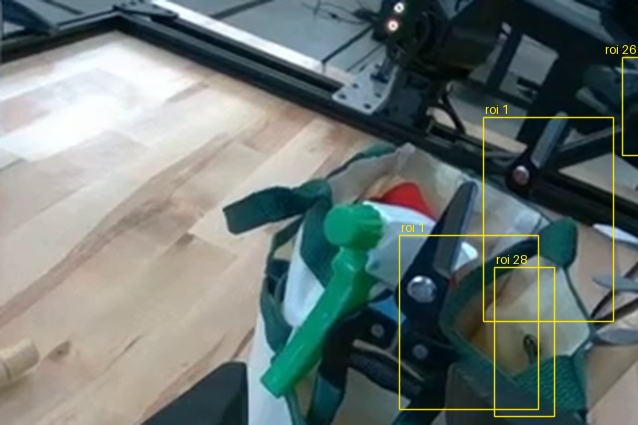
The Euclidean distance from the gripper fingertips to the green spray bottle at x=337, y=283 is 11.4 cm.
